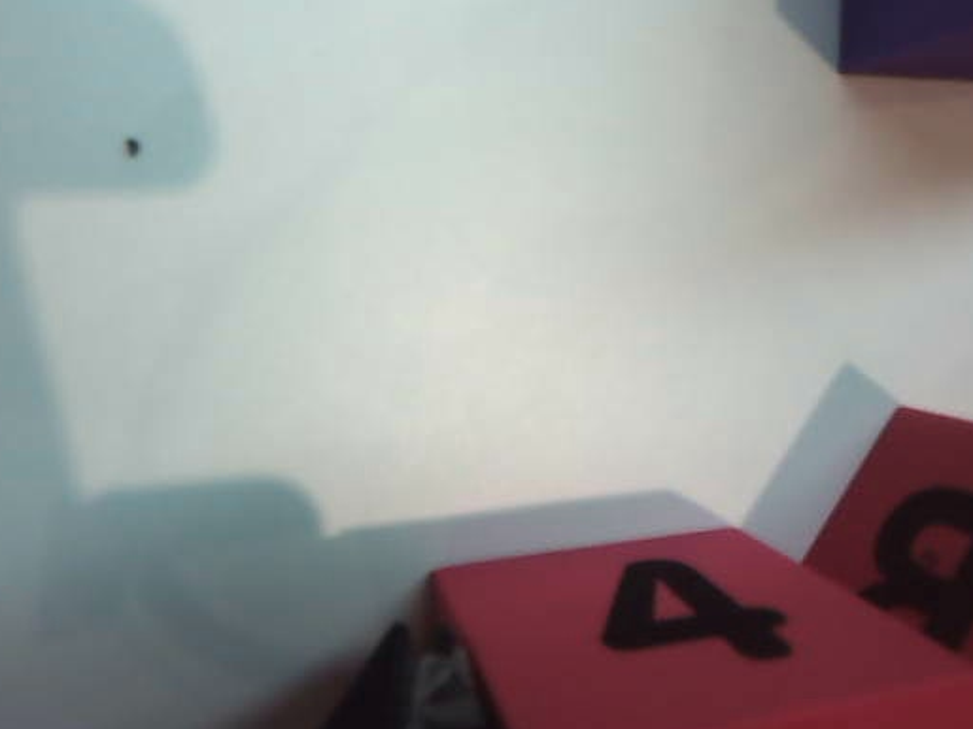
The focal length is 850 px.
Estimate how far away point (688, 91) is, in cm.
13.3
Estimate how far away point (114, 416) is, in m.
0.114
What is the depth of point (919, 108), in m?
0.143
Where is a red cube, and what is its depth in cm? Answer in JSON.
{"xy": [688, 648], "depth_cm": 9.7}
